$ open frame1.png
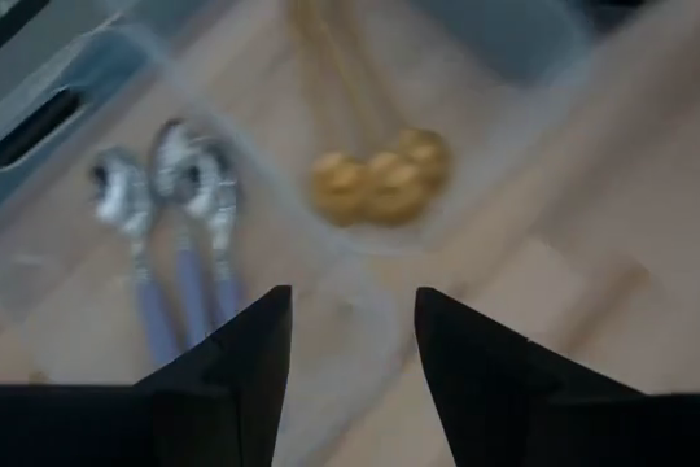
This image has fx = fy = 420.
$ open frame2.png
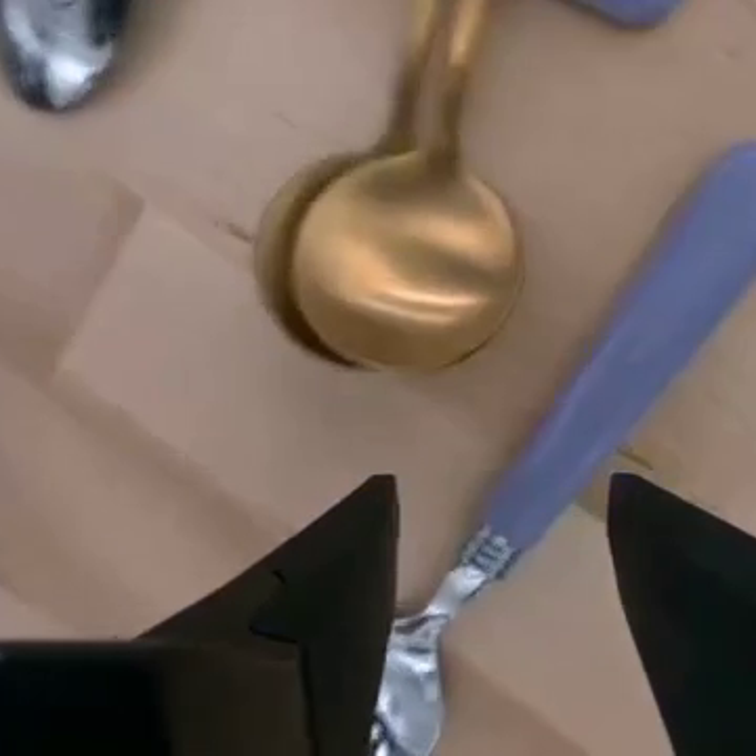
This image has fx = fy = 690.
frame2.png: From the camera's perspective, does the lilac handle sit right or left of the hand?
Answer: Right.
